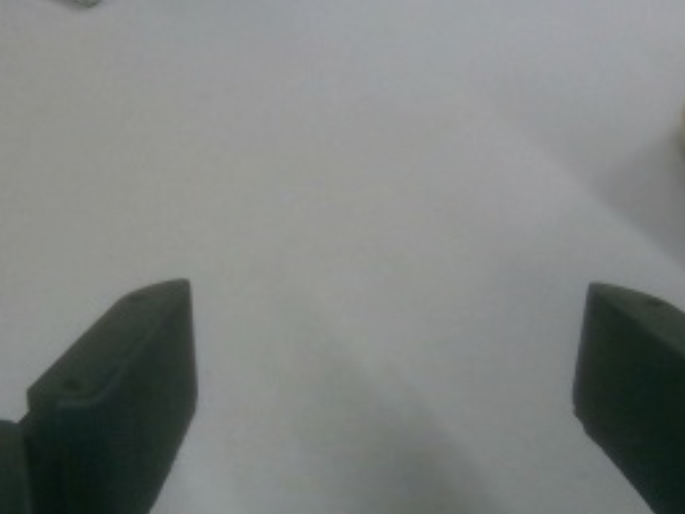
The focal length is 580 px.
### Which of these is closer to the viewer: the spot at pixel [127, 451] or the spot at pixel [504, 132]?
the spot at pixel [127, 451]

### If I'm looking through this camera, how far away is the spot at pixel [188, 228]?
178 mm

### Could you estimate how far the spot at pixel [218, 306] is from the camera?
163 mm

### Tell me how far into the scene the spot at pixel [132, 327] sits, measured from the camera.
80 mm

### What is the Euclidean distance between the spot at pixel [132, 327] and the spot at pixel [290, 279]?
90 mm

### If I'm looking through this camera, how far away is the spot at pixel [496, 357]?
156 mm

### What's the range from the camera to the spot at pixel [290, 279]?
169 mm

